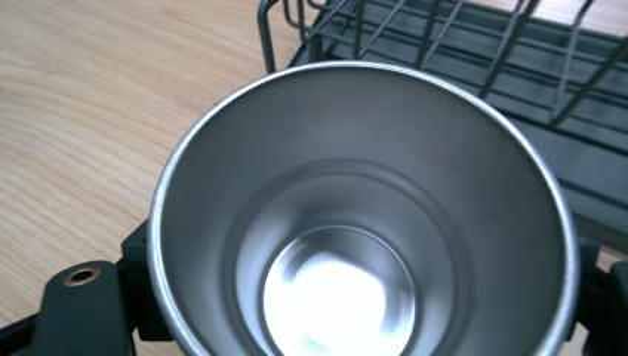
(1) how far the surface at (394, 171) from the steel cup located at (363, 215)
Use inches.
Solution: 0.8 in
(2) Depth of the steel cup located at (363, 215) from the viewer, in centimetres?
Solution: 10.1 cm
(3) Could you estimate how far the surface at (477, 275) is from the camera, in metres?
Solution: 0.072 m
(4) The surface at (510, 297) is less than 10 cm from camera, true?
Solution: yep
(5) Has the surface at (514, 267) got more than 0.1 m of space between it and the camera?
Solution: nope
